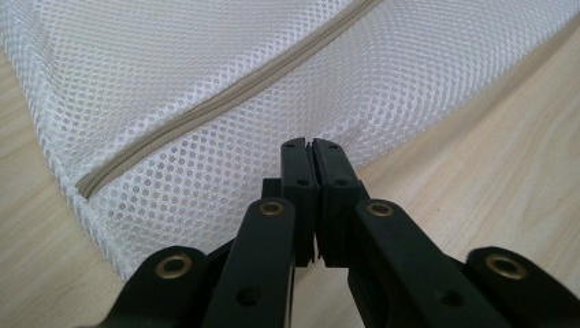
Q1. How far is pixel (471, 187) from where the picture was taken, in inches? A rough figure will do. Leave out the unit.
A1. 5

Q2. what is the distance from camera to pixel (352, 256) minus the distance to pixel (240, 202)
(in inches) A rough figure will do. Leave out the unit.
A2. -1

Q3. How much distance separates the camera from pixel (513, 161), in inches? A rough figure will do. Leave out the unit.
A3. 6

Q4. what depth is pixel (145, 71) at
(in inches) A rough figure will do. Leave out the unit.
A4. 5

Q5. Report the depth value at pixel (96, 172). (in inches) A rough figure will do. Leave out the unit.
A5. 4

